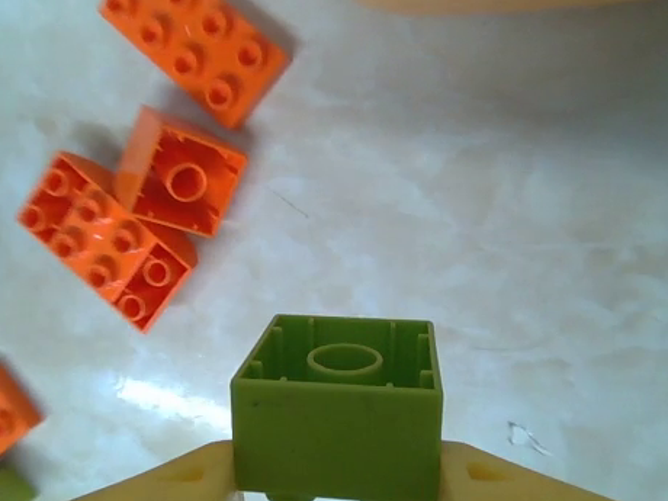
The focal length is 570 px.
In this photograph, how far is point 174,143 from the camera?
7.32 inches

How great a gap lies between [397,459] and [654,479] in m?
0.153

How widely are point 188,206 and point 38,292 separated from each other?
8.2 centimetres

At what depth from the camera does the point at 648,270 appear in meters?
0.182

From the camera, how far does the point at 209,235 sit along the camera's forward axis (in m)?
0.199

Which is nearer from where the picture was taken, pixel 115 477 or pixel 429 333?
pixel 429 333

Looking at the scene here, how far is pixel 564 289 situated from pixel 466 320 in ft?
0.109

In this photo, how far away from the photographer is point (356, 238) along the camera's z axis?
0.200 metres

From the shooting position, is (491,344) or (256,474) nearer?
(256,474)

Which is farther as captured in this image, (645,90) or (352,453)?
(645,90)

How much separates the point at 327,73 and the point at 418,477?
0.481 feet

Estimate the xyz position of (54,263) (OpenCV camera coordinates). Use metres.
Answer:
(-0.111, 0.005, 0.225)

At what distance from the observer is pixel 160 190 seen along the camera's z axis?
0.625ft

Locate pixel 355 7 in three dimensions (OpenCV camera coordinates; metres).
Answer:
(0.007, -0.080, 0.190)

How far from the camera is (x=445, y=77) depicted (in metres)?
0.188

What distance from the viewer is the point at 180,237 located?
8.12 inches

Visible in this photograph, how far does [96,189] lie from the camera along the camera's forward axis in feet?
0.643

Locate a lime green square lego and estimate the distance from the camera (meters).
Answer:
(334, 413), 0.083 meters
